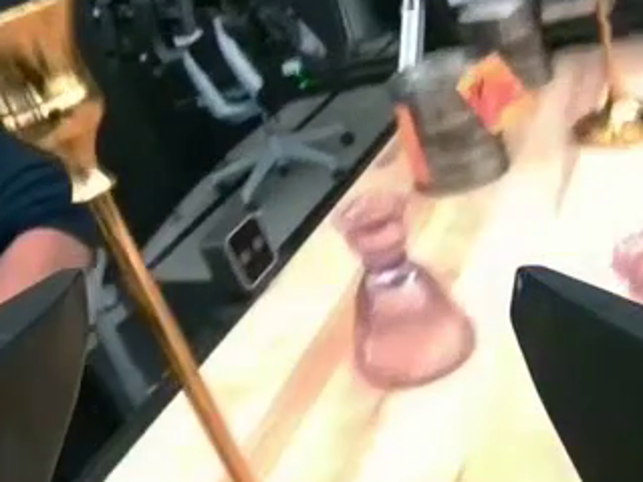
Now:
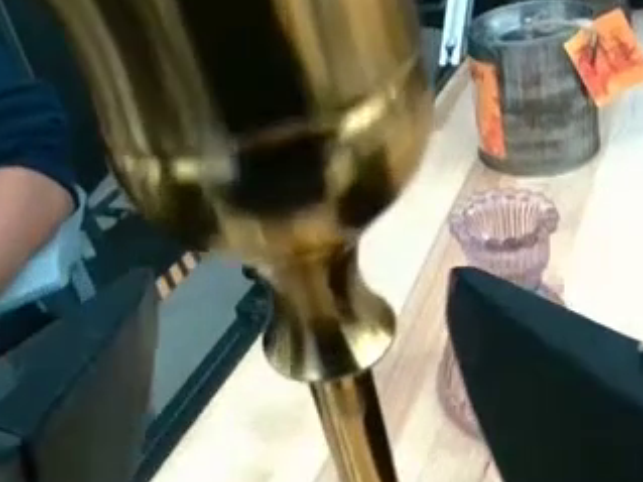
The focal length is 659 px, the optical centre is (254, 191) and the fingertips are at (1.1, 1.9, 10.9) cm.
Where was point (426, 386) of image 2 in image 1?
[345, 356]
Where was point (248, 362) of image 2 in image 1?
[211, 360]
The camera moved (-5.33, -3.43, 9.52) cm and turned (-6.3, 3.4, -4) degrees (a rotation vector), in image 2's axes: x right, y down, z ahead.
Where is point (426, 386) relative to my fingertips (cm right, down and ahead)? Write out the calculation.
Match in image 1: (345, 356)
Lens distortion: small
With the camera's turn undone = (345, 356) rotated by (6.3, -3.4, 4) degrees = (295, 284)
Parallax in x = 295 - 426 = -131 px
Pixels from centre = 295 - 254 = 41 px
Depth = (focal length * move right - pixels from centre * move ahead) / parallax = (659 * (-5.33) - 41 * 9.52) / (-131) = (-3512.47 - 390.32) / (-131) = -3902.79 / (-131) = 29.8 cm
Right of the camera = (x - centre x) * depth / focal length = (426 - 254) * 29.8 / 659 = 7.8 cm
Down from the camera = (y - centre y) * depth / focal length = (386 - 191) * 29.8 / 659 = 8.8 cm
From the fingertips = (right, down, depth) - fingertips = (7.8, 8.8, 29.8) - (1.1, 1.9, 10.9) = (6.7, 6.9, 18.9) cm
Between the fingers? no
